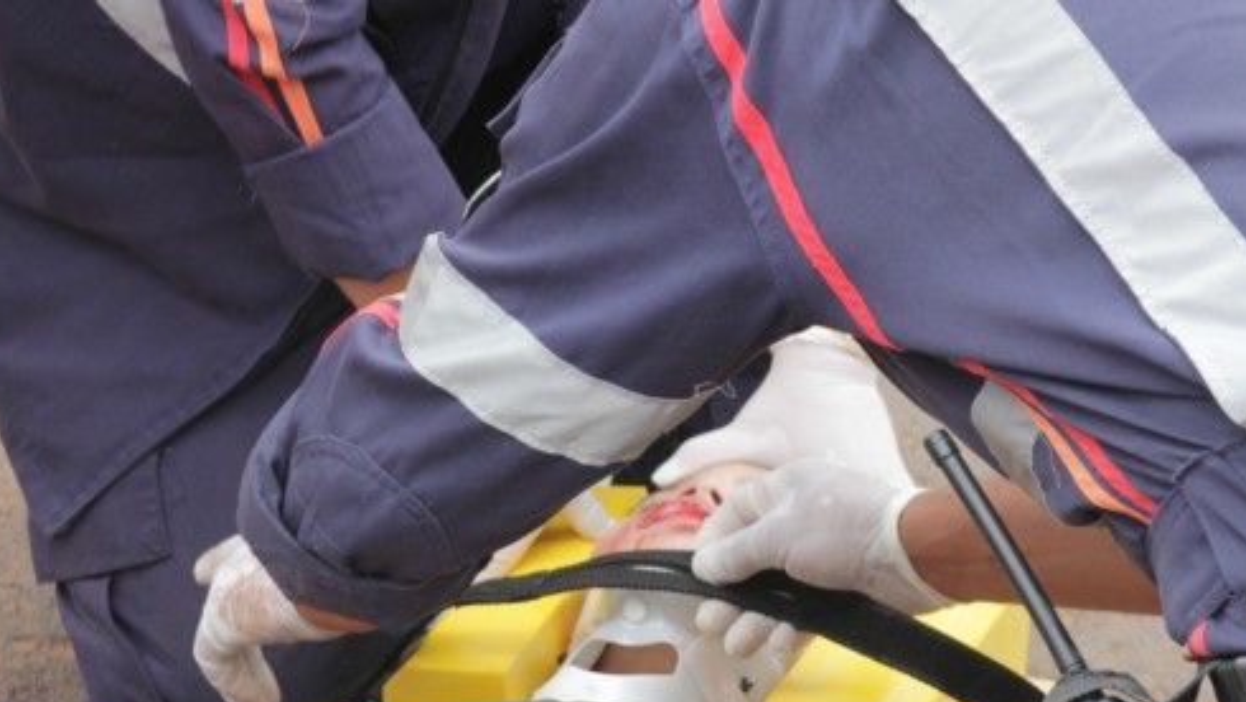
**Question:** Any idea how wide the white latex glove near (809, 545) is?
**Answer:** I'd estimate 10.2 centimeters.

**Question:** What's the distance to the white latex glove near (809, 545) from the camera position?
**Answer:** Depth: 201.6 centimeters.

